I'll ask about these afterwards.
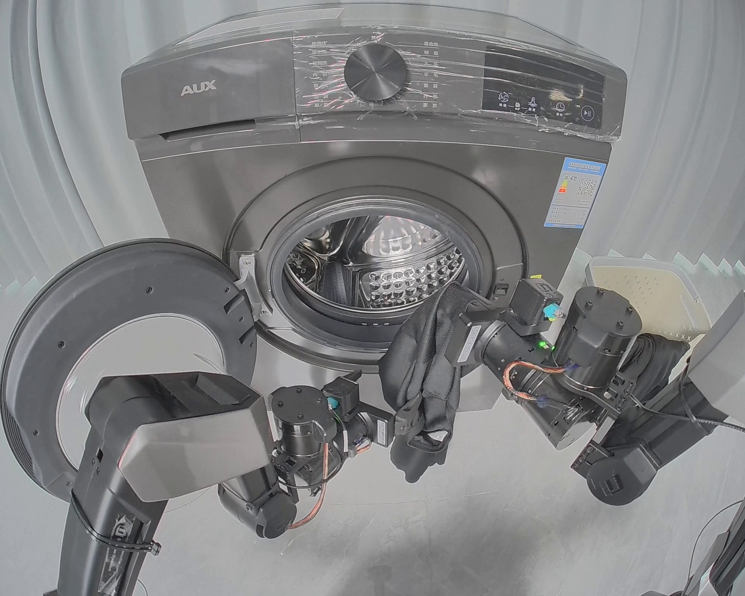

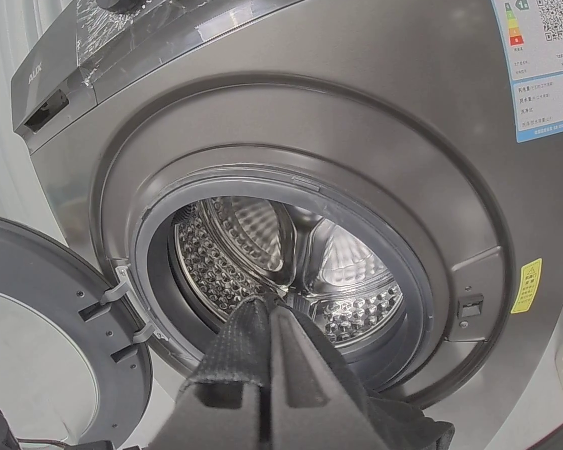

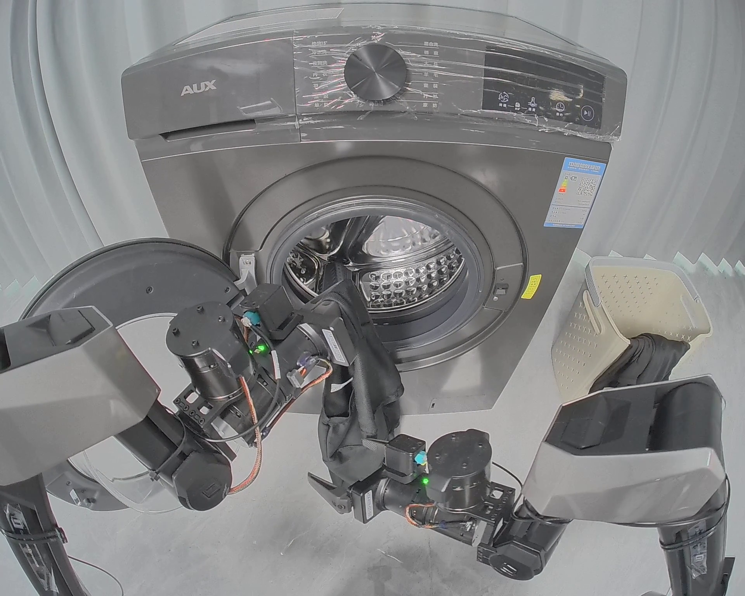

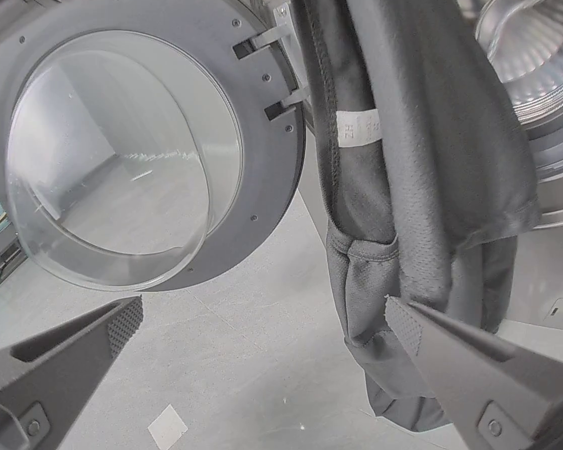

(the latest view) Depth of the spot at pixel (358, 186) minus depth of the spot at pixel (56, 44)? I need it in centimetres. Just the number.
-3.4
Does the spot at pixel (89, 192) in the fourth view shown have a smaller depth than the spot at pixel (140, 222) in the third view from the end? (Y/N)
N
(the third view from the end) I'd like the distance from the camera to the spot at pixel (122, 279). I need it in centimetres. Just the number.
32.8
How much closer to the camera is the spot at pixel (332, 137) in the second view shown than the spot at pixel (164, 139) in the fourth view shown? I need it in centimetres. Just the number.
11.0
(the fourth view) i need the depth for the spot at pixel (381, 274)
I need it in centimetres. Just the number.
17.4
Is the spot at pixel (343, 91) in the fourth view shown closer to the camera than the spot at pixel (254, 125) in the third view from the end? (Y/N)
Y
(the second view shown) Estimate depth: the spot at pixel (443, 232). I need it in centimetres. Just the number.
18.1
